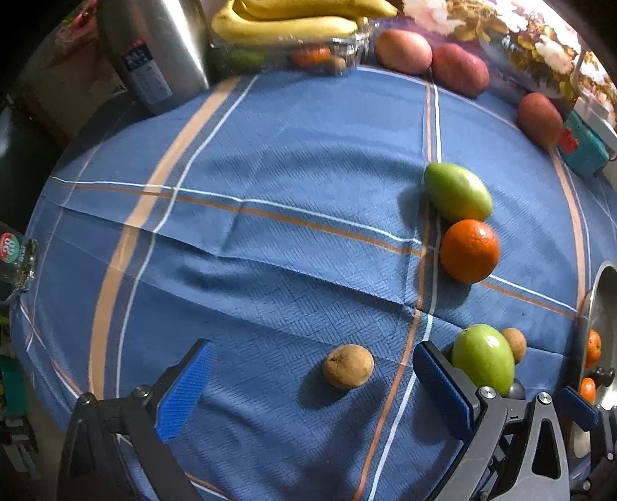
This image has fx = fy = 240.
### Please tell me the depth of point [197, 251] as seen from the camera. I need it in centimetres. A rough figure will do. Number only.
15

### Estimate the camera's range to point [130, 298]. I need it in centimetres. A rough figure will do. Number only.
14

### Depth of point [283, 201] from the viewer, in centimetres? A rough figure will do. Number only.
15

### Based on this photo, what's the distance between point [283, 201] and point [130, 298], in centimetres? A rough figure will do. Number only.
14

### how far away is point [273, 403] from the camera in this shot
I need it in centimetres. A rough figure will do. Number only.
12

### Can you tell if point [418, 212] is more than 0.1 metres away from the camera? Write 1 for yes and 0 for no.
1

